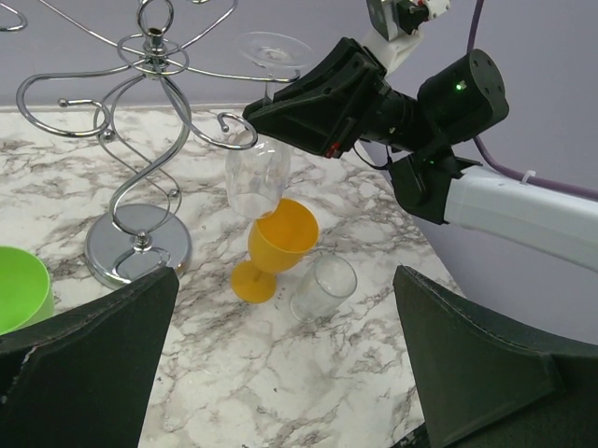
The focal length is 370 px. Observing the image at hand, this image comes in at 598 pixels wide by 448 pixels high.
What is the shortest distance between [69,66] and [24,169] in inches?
7.46

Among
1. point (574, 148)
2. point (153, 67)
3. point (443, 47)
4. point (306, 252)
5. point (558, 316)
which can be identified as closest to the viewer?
point (153, 67)

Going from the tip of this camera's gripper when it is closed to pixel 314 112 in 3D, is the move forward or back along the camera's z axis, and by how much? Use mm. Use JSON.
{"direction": "forward", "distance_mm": 191}

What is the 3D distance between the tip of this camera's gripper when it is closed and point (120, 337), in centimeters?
6.5

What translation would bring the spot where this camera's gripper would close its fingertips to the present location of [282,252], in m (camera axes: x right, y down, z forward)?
(-0.016, 0.010, 0.288)

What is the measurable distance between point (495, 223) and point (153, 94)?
654 mm

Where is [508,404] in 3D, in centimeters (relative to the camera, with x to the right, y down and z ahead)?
(3.9, 3.3, 6.9)

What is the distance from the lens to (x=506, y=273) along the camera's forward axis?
713 mm

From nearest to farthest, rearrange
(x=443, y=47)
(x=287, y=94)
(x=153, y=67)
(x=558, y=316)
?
(x=153, y=67), (x=287, y=94), (x=558, y=316), (x=443, y=47)

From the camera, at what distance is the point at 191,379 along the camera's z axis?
0.472 meters

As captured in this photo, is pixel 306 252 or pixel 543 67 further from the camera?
pixel 543 67

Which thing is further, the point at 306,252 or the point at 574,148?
the point at 574,148

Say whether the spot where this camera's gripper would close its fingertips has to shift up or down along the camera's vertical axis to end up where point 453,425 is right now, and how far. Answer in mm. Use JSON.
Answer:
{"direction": "down", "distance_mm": 32}

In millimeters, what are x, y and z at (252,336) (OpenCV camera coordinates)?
(-72, 158, 535)

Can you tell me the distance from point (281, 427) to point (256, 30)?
68.7 centimetres

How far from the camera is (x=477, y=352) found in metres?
0.081

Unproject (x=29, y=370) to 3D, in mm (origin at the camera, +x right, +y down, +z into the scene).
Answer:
(-52, 27, 70)

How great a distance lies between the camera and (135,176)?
41.3 cm

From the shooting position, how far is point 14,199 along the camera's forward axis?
0.518 m

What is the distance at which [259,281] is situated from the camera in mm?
584

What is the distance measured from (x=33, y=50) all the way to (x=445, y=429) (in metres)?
0.722

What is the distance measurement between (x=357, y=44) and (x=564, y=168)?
1.531 feet

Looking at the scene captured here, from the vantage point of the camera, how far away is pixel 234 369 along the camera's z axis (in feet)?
1.641

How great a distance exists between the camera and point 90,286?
490mm

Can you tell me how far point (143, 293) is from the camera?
119mm

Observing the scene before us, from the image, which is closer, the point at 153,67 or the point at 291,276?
the point at 153,67

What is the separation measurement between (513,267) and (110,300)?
2.475ft
